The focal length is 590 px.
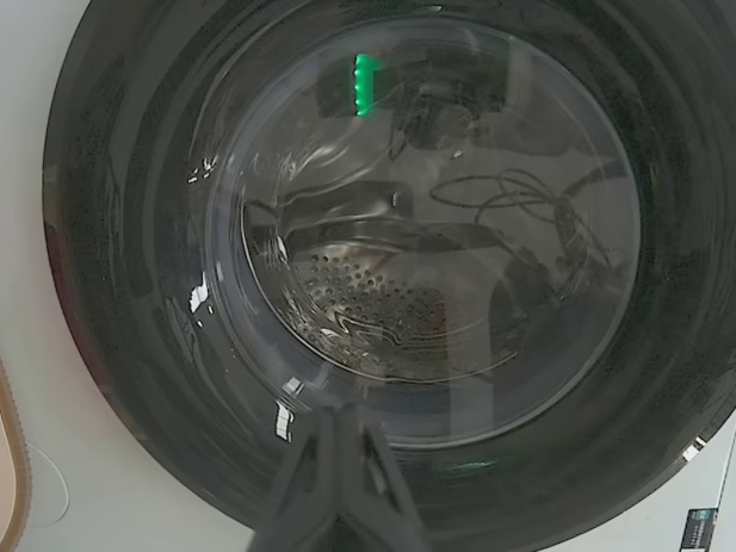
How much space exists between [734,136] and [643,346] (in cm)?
13.1

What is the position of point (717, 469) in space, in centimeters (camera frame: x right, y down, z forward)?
(25.7, 14.2, 41.8)

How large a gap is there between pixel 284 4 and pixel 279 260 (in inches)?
6.60

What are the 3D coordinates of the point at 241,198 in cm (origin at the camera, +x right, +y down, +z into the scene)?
(-8.5, -5.2, 39.4)

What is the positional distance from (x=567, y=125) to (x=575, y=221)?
0.198ft

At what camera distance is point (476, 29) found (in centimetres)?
33.7

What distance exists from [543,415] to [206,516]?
0.285 meters

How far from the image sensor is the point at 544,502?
1.270 ft

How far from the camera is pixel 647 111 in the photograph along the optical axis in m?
0.326

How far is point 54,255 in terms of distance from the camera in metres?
0.357

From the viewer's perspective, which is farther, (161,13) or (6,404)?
(6,404)

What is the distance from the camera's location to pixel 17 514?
40.0 cm

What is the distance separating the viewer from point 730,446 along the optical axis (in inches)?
16.18

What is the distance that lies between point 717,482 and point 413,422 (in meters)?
0.231

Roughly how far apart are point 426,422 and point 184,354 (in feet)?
0.583

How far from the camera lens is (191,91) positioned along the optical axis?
33.3 cm

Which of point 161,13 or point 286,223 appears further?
point 286,223

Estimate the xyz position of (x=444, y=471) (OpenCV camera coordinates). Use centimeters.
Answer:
(5.4, 13.8, 40.2)

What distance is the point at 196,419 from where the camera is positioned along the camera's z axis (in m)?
0.387

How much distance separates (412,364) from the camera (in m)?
0.427

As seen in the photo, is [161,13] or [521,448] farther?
[521,448]
